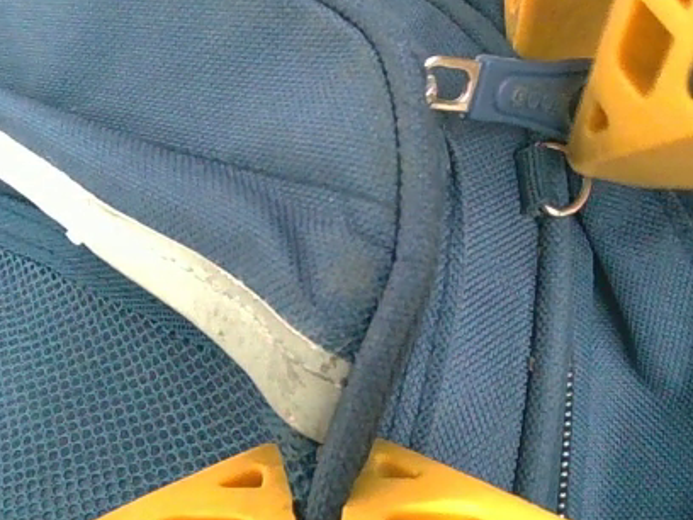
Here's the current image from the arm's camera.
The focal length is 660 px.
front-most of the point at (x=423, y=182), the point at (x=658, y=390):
The point at (x=423, y=182).
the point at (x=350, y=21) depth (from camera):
98 mm.
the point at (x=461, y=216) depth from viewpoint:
103 mm.
